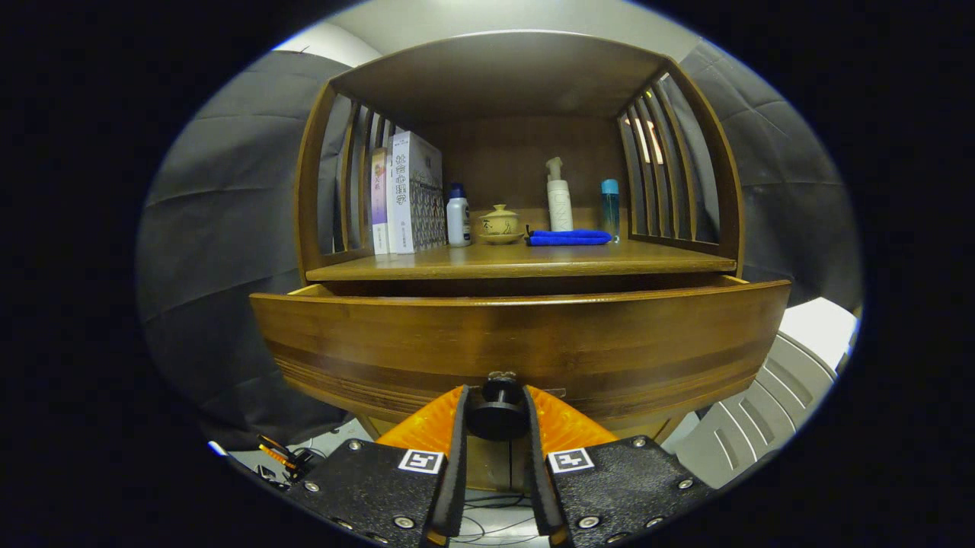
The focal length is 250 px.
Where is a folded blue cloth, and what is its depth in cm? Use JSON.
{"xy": [570, 237], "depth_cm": 38.0}
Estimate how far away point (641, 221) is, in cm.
44.9
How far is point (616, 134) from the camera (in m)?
0.446
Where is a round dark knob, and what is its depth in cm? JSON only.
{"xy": [497, 413], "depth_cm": 11.6}
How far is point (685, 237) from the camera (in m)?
0.292
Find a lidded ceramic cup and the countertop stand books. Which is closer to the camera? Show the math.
Lidded ceramic cup: at (499, 224), depth ~ 43.1 cm
Countertop stand books: at (407, 194), depth ~ 35.9 cm
Depths: 35.9 < 43.1
Answer: countertop stand books
